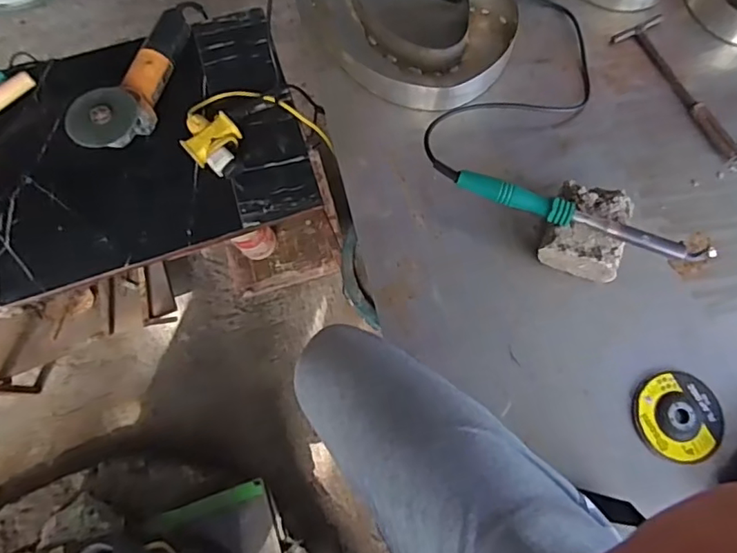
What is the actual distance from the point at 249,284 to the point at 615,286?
0.915m

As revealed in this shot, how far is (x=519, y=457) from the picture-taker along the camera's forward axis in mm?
518

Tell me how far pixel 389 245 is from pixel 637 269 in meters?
0.294

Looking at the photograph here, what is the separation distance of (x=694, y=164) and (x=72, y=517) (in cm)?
130.8

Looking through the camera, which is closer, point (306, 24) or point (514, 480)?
point (514, 480)

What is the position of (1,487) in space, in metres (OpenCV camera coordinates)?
(-0.837, 0.473, 1.412)

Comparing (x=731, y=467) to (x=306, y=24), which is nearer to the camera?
(x=731, y=467)

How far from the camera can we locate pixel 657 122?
67.3 centimetres

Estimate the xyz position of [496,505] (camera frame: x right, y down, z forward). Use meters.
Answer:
(0.107, 0.185, 0.472)

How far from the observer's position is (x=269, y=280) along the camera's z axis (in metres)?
1.350

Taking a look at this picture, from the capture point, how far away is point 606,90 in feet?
2.267

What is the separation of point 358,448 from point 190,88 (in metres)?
0.676

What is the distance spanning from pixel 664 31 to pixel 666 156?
0.647 ft

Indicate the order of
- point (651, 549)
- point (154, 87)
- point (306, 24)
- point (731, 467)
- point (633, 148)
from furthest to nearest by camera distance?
1. point (154, 87)
2. point (306, 24)
3. point (633, 148)
4. point (731, 467)
5. point (651, 549)

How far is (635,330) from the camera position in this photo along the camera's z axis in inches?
24.29

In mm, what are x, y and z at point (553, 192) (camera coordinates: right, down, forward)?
(231, -105, 662)

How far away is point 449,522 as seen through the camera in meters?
0.482

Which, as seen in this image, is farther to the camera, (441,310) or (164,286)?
(164,286)

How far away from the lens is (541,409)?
60.6cm

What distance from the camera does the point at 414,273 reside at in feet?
2.133

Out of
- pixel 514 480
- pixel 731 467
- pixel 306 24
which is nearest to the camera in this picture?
pixel 514 480

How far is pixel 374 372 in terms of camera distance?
557 mm

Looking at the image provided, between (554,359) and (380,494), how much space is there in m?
0.237
